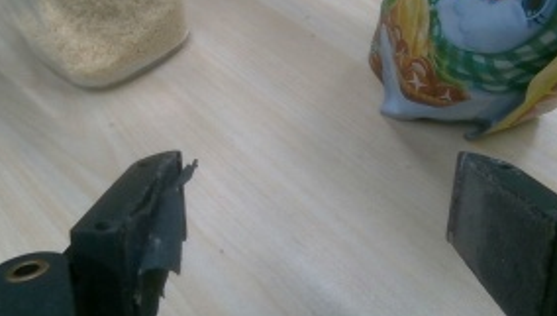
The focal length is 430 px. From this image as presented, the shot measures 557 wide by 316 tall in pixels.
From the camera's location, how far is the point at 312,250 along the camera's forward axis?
158 millimetres

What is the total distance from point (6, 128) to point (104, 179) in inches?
2.30

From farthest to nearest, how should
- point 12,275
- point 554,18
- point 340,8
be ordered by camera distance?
point 340,8 > point 554,18 > point 12,275

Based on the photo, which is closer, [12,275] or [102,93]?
[12,275]

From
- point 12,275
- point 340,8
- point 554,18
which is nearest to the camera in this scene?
point 12,275

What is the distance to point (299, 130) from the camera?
191mm

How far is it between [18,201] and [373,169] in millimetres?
144

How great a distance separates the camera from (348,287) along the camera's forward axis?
150 millimetres

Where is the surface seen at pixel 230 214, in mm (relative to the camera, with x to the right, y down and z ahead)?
(-19, 22, 166)

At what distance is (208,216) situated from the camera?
0.17 m

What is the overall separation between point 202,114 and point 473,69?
0.11 m

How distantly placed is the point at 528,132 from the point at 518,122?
17 millimetres

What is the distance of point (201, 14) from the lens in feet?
0.79

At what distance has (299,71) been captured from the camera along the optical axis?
0.699ft

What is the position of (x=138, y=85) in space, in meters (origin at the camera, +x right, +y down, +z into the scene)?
(-0.069, -0.036, 0.208)

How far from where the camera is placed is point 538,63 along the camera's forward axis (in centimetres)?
13.3

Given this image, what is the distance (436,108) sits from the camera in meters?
0.17

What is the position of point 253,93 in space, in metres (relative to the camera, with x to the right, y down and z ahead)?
(-0.012, -0.031, 0.205)

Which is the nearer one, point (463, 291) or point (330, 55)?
point (463, 291)

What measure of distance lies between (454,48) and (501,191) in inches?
3.16

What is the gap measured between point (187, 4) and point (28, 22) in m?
0.09

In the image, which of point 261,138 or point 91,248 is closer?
point 91,248

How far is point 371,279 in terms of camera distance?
152mm
